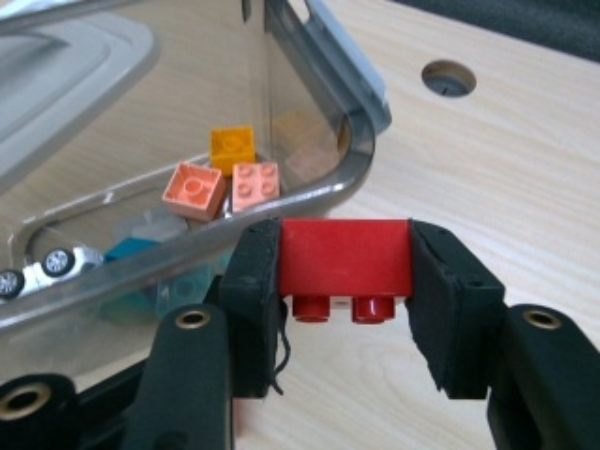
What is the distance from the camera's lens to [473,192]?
12.07 inches

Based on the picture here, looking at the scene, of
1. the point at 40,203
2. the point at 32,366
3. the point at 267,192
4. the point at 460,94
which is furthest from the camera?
the point at 460,94

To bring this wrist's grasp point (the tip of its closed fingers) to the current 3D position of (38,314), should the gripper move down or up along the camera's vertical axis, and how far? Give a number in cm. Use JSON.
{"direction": "down", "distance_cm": 2.3}

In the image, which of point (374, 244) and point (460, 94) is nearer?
point (374, 244)

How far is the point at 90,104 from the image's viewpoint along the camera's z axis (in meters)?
0.256

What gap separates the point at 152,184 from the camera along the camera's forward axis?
31.3 centimetres

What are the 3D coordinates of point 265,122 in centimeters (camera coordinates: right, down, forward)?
(-2.5, -7.4, 29.5)

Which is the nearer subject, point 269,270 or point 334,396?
point 269,270

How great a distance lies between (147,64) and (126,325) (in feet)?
0.508

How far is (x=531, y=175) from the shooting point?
314 mm

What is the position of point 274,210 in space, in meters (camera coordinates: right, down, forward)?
(-0.009, -0.005, 0.152)

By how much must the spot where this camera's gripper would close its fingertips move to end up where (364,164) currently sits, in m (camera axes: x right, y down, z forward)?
(0.015, -0.031, 0.050)

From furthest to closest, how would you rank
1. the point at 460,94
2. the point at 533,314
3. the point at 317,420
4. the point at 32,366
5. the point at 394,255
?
the point at 460,94
the point at 317,420
the point at 32,366
the point at 394,255
the point at 533,314

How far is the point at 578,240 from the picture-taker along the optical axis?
0.286 metres

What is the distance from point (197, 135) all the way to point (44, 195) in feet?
0.402

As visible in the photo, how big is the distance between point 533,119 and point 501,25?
1312mm

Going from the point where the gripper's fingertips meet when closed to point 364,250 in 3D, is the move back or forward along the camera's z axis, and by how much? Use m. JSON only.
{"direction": "back", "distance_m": 0.017}

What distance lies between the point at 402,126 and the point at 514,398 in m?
0.298

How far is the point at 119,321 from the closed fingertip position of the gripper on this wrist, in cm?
14.1

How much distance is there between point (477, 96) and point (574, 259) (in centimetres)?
16.2

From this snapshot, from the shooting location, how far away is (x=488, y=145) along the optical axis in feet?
1.078

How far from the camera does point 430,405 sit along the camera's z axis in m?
0.236

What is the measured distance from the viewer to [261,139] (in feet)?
1.042

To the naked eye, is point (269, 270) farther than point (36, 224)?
No

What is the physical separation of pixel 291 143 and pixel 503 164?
0.579 ft

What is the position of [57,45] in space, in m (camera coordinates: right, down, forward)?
(-0.130, -0.096, 0.219)

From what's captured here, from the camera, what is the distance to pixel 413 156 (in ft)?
1.062
